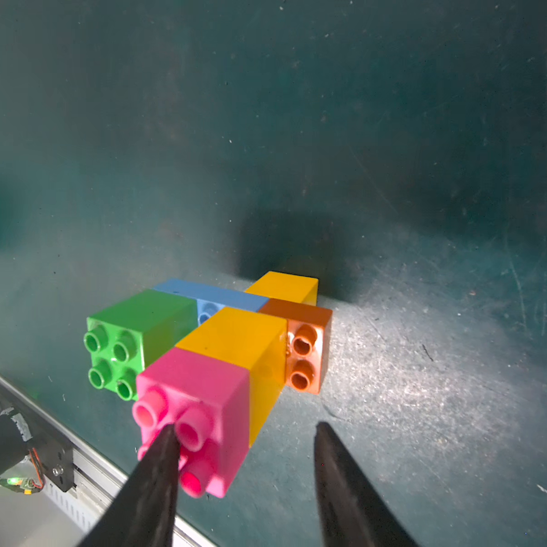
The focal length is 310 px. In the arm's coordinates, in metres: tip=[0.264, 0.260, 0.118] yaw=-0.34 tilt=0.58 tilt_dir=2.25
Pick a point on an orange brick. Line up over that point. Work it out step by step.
Orange brick: pixel (303, 341)
Going straight down, the gripper lands at: (240, 443)
Gap right in the picture: about 0.005 m
Gap up in the picture: about 0.017 m
Picture right, in the arm's axes = (cos(yaw), sin(yaw)) = (cos(-0.34), sin(-0.34)) = (0.943, -0.333)
Picture up, in the arm's axes = (-sin(yaw), cos(yaw)) = (0.333, 0.943)
Move = gap right * picture right + gap up * picture up = 0.005 * (0.943, -0.333) + 0.017 * (0.333, 0.943) = (0.010, 0.014) m
Target = tip + move = (0.264, 0.260) + (0.010, 0.014) = (0.274, 0.274) m
Distance to move = sqrt(0.010^2 + 0.014^2) = 0.017 m
Lined up before moving (within 0.02 m)? 0.017 < 0.02, so yes
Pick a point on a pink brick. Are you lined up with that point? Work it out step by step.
Pink brick: pixel (197, 393)
Going straight down, the gripper lands at: (240, 443)
Gap right in the picture: about -0.009 m
Gap up in the picture: about 0.018 m
Picture right, in the arm's axes = (cos(yaw), sin(yaw)) = (cos(-0.34), sin(-0.34)) = (0.943, -0.333)
Picture up, in the arm's axes = (-sin(yaw), cos(yaw)) = (0.333, 0.943)
Move = gap right * picture right + gap up * picture up = -0.009 * (0.943, -0.333) + 0.018 * (0.333, 0.943) = (-0.002, 0.020) m
Target = tip + move = (0.264, 0.260) + (-0.002, 0.020) = (0.262, 0.280) m
Distance to move = sqrt((-0.002)^2 + 0.020^2) = 0.02010 m
Lined up (within 0.02 m)? 0.02010 >= 0.02, so no
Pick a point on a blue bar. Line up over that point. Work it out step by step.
Blue bar: pixel (210, 295)
Going straight down, the gripper lands at: (240, 443)
Gap right in the picture: about -0.049 m
Gap up in the picture: about 0.026 m
Picture right, in the arm's axes = (cos(yaw), sin(yaw)) = (cos(-0.34), sin(-0.34)) = (0.943, -0.333)
Picture up, in the arm's axes = (-sin(yaw), cos(yaw)) = (0.333, 0.943)
Move = gap right * picture right + gap up * picture up = -0.049 * (0.943, -0.333) + 0.026 * (0.333, 0.943) = (-0.038, 0.041) m
Target = tip + move = (0.264, 0.260) + (-0.038, 0.041) = (0.226, 0.301) m
Distance to move = sqrt((-0.038)^2 + 0.041^2) = 0.056 m
Lined up before moving (within 0.02 m)? 0.056 >= 0.02, so no
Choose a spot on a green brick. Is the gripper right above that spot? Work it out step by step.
Green brick: pixel (135, 322)
Going straight down, the gripper lands at: (240, 443)
Gap right in the picture: about -0.064 m
Gap up in the picture: about 0.021 m
Picture right, in the arm's axes = (cos(yaw), sin(yaw)) = (cos(-0.34), sin(-0.34)) = (0.943, -0.333)
Picture up, in the arm's axes = (-sin(yaw), cos(yaw)) = (0.333, 0.943)
Move = gap right * picture right + gap up * picture up = -0.064 * (0.943, -0.333) + 0.021 * (0.333, 0.943) = (-0.053, 0.041) m
Target = tip + move = (0.264, 0.260) + (-0.053, 0.041) = (0.211, 0.301) m
Distance to move = sqrt((-0.053)^2 + 0.041^2) = 0.067 m
Lined up (within 0.02 m)? 0.067 >= 0.02, so no
